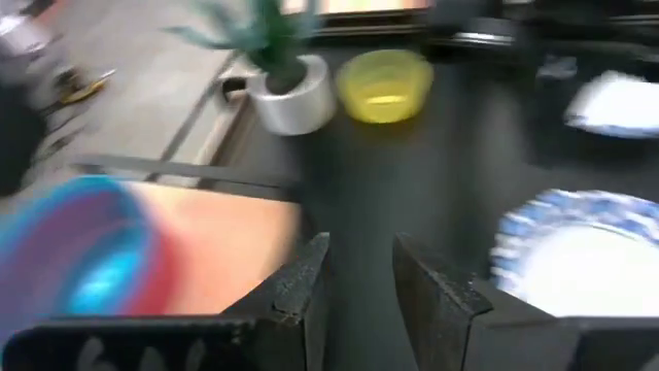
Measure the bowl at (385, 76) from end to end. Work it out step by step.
Real span ≈ 14.2 cm
Edges: (338, 86), (429, 86)
Span in pixels = 429 - 338 = 91 px
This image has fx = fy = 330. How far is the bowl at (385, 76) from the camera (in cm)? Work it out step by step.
Distance = focal length * real span / span in pixels = 330 * 14.2 / 91 = 51.5 cm
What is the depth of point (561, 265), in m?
0.324
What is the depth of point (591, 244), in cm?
32.6
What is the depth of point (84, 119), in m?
2.309
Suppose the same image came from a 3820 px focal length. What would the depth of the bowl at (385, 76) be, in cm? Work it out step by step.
Distance = focal length * real span / span in pixels = 3820 * 14.2 / 91 = 596.1 cm
